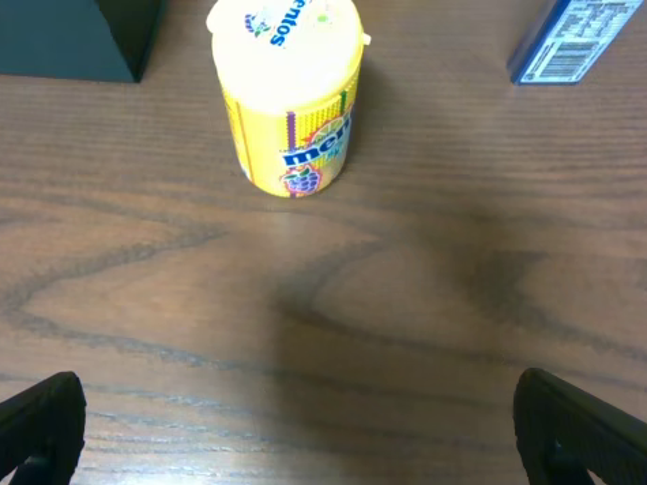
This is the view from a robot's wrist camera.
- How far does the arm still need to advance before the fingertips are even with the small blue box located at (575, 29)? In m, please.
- The small blue box located at (575, 29) is 0.17 metres ahead.
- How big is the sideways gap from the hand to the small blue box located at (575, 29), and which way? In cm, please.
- About 14 centimetres right, I think.
